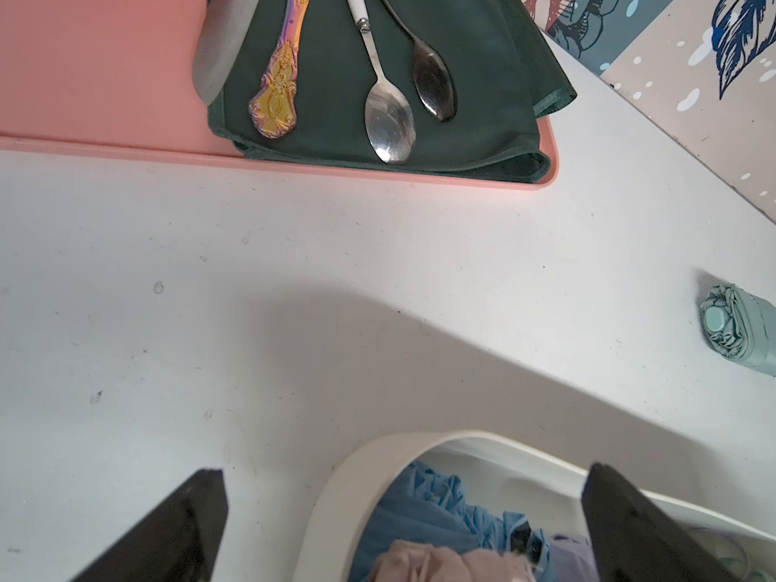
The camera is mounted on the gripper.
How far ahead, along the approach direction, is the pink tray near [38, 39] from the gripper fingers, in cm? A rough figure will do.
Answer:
14
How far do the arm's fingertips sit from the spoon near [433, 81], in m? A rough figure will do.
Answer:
0.26
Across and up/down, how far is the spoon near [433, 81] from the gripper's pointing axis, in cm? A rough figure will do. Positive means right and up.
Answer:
(2, 8)
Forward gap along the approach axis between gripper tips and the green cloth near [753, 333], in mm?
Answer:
223
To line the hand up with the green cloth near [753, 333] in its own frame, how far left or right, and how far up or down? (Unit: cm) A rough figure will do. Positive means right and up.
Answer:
(32, -12)
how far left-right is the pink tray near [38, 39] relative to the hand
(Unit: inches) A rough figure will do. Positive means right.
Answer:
-7
